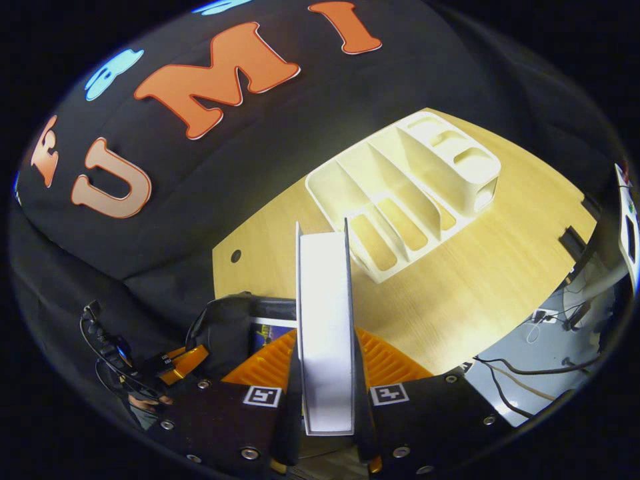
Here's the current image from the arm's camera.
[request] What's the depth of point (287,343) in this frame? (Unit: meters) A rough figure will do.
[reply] ~0.12 m
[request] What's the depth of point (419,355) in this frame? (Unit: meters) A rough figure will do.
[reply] ~0.32 m
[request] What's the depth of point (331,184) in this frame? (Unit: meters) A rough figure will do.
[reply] ~0.45 m
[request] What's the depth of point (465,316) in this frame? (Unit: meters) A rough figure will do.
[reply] ~0.31 m
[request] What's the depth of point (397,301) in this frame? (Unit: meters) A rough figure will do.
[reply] ~0.39 m
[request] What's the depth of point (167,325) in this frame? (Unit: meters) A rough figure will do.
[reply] ~0.72 m
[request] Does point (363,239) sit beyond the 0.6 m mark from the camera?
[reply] No
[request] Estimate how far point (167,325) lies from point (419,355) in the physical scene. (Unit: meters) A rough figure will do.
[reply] ~0.99 m
